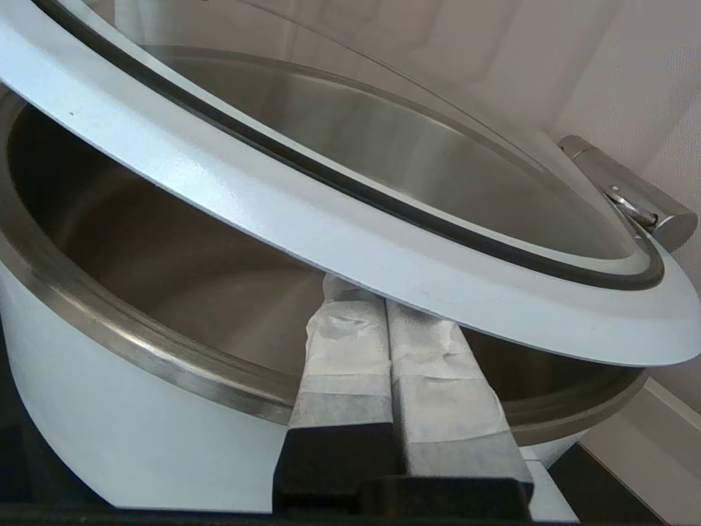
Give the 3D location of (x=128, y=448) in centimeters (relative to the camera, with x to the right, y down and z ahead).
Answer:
(-6.7, 5.6, 14.1)

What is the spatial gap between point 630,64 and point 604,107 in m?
0.030

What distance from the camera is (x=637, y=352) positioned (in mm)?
124

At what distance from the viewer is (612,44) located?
0.325m

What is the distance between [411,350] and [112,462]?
115 millimetres

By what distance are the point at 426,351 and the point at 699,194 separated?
0.984ft

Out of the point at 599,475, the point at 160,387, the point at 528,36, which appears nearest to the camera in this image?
the point at 160,387

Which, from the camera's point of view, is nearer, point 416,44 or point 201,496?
point 201,496

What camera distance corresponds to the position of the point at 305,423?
77 millimetres

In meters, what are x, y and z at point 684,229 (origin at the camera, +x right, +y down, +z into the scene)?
(0.195, -0.020, 0.276)

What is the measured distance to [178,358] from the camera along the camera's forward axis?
0.112m

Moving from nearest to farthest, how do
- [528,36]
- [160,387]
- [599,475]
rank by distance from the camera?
1. [160,387]
2. [599,475]
3. [528,36]

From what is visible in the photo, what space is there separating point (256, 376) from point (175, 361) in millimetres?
20

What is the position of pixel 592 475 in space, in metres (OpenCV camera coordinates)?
(0.137, 0.120, 0.266)

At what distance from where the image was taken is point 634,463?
27.8 cm

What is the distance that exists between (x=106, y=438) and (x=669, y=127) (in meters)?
0.356

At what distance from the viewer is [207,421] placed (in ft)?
0.403

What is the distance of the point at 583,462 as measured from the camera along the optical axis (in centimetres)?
27.2

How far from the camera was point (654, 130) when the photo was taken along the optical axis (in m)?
0.314

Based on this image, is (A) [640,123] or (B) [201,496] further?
(A) [640,123]

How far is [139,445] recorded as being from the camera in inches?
5.43

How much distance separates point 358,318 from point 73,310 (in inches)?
2.80

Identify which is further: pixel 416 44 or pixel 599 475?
pixel 416 44
